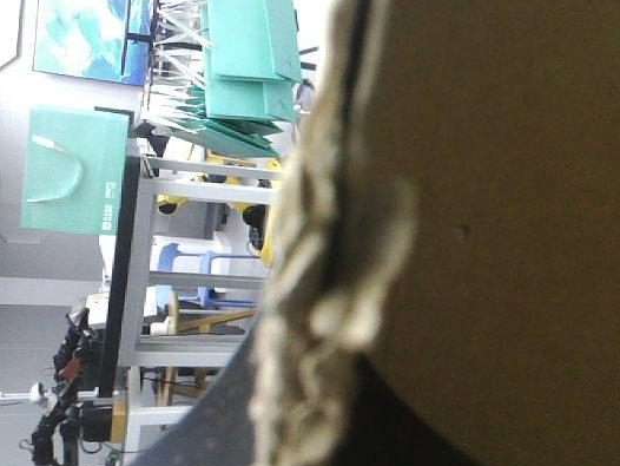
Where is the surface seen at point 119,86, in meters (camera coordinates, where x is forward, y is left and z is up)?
(4.974, 1.658, 1.275)

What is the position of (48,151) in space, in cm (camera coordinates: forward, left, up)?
(225.0, 102.1, 31.9)

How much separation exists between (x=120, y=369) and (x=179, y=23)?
1417 mm

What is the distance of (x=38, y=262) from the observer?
19.228 feet

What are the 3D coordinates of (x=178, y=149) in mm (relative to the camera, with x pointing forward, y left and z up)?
(3717, 850, 542)

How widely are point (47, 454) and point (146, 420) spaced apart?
1.251 ft

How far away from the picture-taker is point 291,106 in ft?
7.938

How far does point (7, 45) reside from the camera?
489.4 centimetres

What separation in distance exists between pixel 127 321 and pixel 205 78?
99.9 centimetres

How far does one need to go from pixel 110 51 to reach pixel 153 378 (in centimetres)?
286.7

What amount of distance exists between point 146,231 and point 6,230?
421.6cm

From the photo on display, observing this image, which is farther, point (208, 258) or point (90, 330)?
point (208, 258)

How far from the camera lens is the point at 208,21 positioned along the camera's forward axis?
232.2 cm

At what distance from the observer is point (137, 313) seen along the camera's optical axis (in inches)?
83.83

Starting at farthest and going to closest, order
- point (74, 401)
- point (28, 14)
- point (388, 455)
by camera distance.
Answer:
point (28, 14)
point (74, 401)
point (388, 455)

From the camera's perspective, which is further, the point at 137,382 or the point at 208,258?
the point at 208,258

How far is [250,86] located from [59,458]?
1.612 meters

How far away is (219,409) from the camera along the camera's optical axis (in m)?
0.079

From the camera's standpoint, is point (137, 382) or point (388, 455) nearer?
point (388, 455)

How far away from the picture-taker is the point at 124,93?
5.000 m

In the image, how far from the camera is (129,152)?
2332mm

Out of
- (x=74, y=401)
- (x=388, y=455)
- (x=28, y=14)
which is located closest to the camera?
(x=388, y=455)

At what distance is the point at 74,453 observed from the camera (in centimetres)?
225.1
